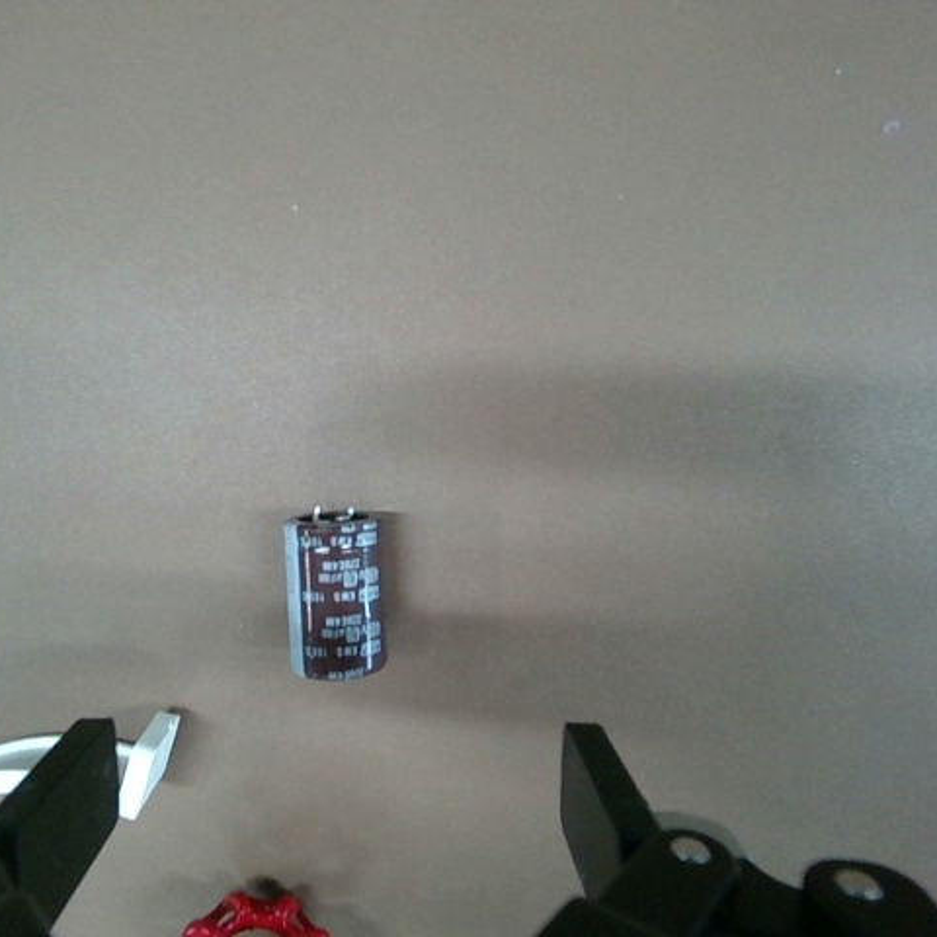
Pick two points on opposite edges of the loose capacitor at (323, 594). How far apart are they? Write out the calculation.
Actual size ≈ 2.7 cm
Opposite edges: (287, 596), (381, 592)
Size in pixels = √((381 − 287)² + (596 − 592)²) = 94 px
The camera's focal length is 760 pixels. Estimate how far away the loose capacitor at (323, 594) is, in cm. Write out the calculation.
Distance from the camera = focal length × actual size ÷ size in pixels = 760 × 2.7 ÷ 94 = 21.8 cm
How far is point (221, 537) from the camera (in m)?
0.248
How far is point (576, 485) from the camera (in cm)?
23.5
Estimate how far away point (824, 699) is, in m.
0.234
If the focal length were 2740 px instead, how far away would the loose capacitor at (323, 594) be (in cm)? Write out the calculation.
Distance from the camera = focal length × actual size ÷ size in pixels = 2740 × 2.7 ÷ 94 = 78.7 cm
